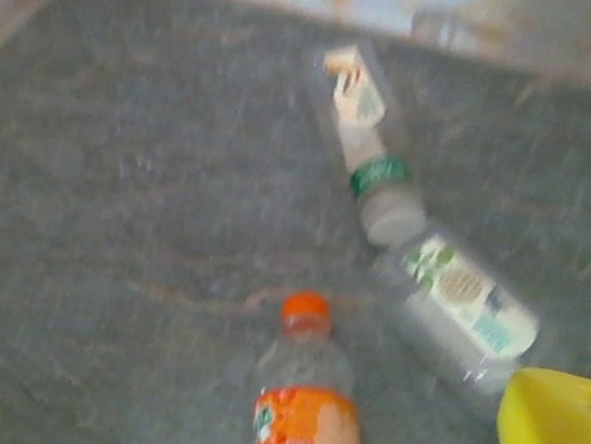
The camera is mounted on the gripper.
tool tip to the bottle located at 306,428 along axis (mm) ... 150
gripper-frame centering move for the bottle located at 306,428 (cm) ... right 5.0, then down 18.1
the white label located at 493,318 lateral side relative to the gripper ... right
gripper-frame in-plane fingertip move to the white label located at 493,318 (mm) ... right 149, then down 133
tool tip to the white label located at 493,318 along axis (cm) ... 17.8
